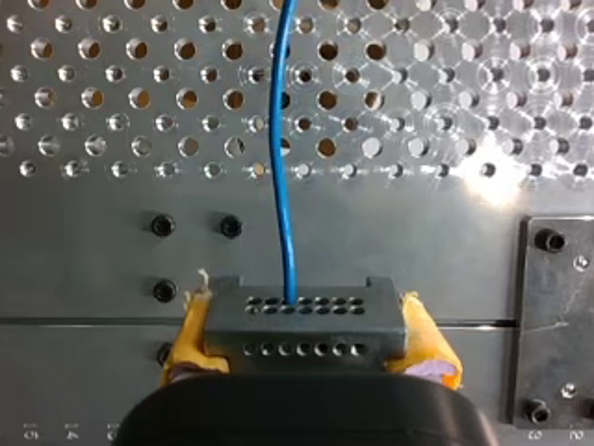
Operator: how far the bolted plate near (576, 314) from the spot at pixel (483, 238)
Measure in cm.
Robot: 5.4
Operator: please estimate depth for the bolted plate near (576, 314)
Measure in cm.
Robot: 25.0
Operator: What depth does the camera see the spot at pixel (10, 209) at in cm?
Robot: 24.7
